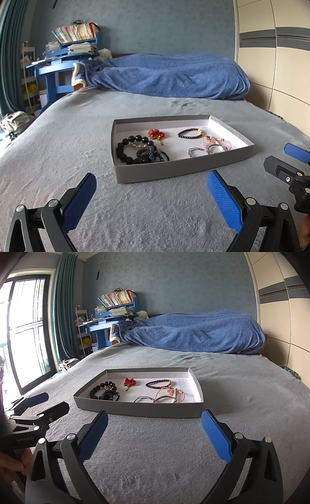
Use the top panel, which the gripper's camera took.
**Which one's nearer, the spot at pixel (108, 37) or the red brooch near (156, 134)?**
the red brooch near (156, 134)

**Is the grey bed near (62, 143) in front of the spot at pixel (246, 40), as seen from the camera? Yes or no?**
yes

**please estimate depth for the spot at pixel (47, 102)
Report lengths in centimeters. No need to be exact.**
142 centimetres

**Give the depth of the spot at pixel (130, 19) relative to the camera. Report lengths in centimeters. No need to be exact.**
138 centimetres

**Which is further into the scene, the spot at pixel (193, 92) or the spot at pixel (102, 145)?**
the spot at pixel (193, 92)

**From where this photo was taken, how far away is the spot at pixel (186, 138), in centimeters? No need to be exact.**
34 centimetres

